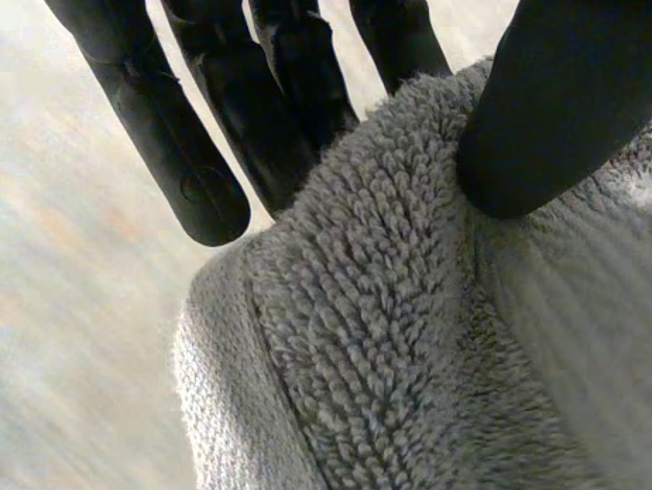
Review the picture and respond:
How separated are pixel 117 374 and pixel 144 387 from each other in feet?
0.109

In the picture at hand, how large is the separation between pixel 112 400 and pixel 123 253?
168 mm

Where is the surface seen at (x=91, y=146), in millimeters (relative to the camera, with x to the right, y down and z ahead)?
(-265, -112, 640)

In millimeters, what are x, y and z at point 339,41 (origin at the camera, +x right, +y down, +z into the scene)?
(17, -260, 703)

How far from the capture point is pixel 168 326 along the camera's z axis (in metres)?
0.662

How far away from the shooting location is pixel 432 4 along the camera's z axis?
72.8 cm

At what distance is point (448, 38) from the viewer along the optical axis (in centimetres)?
73.4

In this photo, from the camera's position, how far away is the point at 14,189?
2.048ft

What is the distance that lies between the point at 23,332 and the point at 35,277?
0.061 metres

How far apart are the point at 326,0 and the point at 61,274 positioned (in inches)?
18.00

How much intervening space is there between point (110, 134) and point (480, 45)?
491mm

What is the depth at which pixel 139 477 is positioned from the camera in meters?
0.655

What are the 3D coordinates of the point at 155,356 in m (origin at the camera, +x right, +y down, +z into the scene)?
(-0.196, 0.129, 0.658)

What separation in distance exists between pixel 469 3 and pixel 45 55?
1.748 feet

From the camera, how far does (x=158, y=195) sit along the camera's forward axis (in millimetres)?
656

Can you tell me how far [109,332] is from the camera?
2.120ft

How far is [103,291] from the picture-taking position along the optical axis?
0.645m

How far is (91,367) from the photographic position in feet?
2.109
